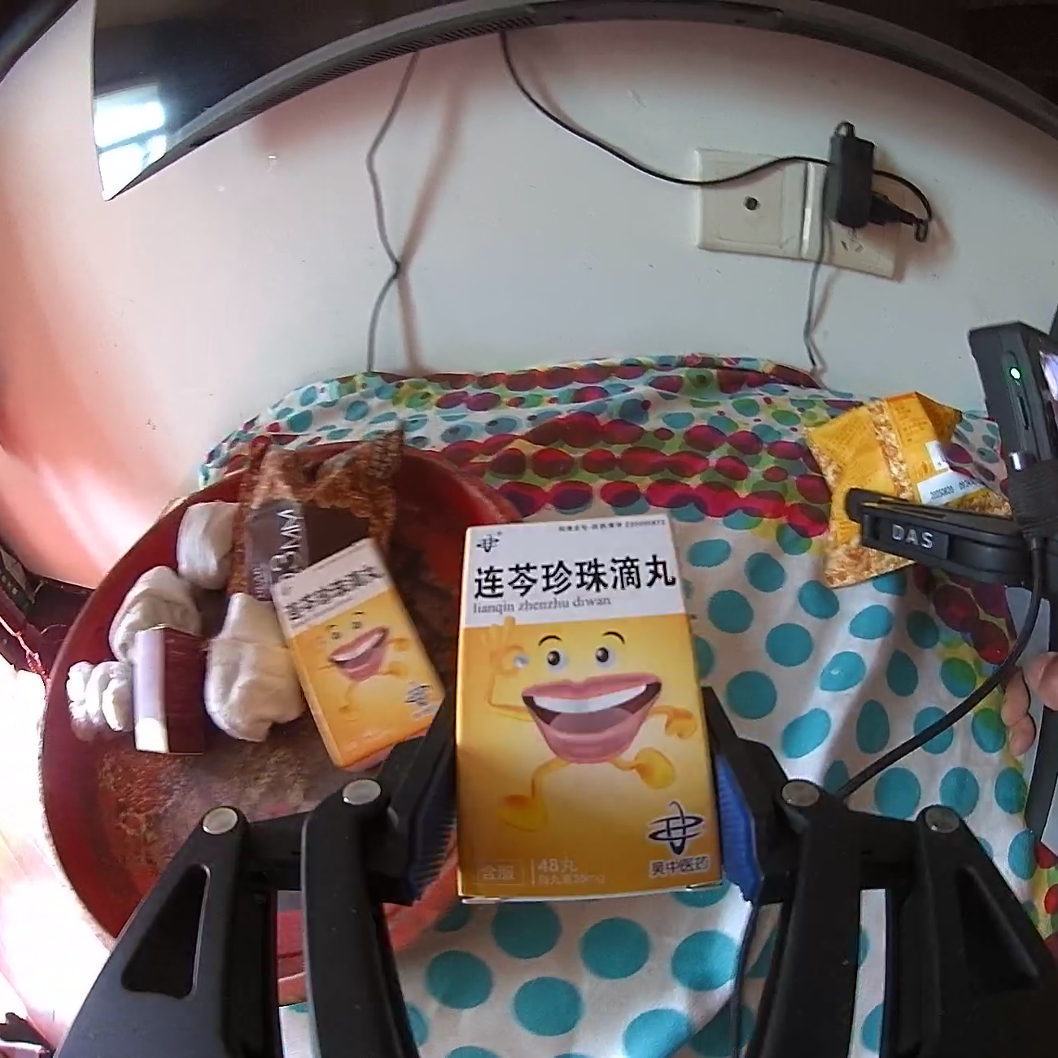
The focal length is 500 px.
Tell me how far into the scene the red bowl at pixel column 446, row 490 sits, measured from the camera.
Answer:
Estimated at 10.8 inches.
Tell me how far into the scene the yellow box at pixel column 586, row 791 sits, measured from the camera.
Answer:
Estimated at 3.4 inches.
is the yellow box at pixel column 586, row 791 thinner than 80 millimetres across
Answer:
yep
